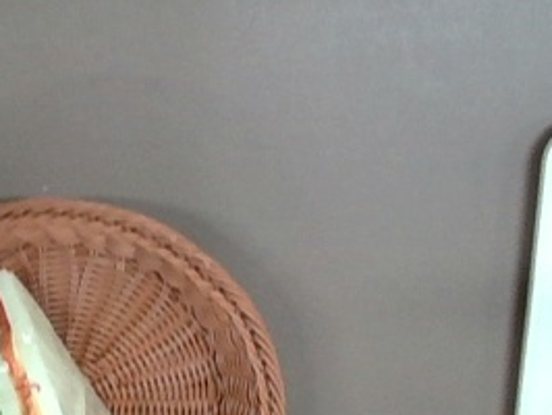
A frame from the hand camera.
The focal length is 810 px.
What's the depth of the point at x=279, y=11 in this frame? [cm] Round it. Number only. 53
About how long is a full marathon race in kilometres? About 42 kilometres
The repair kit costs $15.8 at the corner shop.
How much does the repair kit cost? $15.8
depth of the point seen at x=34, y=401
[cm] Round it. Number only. 45
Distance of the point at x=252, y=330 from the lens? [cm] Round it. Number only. 50
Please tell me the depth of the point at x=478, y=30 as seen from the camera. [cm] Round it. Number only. 55
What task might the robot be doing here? It may be putting an item into the basket or taking one out, though the photo doesn't make clear which.
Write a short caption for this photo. A brown woven basket with a pale packaged item in it sits on a plain grey surface.
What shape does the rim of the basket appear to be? Round
